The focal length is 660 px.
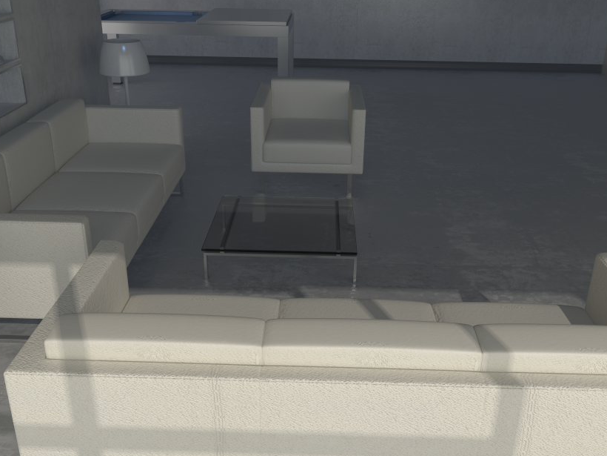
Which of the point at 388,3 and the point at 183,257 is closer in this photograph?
the point at 183,257

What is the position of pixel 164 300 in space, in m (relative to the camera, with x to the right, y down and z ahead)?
(-0.51, 0.27, 2.42)

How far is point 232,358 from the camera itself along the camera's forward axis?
1.71 meters

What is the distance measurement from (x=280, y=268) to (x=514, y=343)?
1901 mm

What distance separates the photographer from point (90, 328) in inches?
68.9

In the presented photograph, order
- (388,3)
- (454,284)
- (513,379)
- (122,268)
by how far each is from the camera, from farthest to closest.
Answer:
(388,3)
(454,284)
(122,268)
(513,379)

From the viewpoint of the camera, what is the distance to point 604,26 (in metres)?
8.41

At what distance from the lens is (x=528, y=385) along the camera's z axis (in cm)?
165

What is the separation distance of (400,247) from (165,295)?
166cm

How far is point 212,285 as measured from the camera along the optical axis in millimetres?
3300

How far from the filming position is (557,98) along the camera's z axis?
23.7 ft

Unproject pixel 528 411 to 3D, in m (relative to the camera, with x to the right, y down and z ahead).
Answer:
(0.57, 0.47, 1.67)

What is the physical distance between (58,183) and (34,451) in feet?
6.65

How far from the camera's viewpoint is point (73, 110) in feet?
13.0

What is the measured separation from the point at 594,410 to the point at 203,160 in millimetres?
3888

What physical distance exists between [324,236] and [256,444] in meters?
1.76

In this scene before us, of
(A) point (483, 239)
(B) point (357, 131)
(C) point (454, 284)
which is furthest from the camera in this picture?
(B) point (357, 131)

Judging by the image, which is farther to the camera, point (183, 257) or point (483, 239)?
point (483, 239)

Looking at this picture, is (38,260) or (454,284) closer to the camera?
(38,260)

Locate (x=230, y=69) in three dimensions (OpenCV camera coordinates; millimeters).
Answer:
(-948, -2061, 8531)

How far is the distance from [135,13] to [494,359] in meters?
6.56

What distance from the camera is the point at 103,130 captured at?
167 inches

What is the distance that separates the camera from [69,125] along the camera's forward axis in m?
3.89
